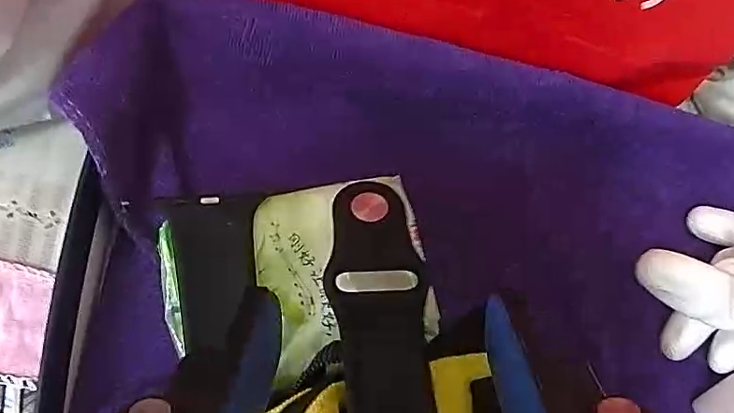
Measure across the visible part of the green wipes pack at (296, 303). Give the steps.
True size ~ 4.9 cm
Edge pixels: (284, 194), (304, 374)
Size in pixels = sqrt((304 - 284)**2 + (374 - 194)**2) = 181 px
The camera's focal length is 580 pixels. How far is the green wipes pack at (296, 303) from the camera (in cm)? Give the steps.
Depth = focal length * true size / size in pixels = 580 * 4.9 / 181 = 15.7 cm
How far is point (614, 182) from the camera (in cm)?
23.6
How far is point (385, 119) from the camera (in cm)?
20.8
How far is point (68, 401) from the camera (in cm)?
12.7
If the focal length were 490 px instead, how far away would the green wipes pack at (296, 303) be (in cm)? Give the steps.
Depth = focal length * true size / size in pixels = 490 * 4.9 / 181 = 13.3 cm
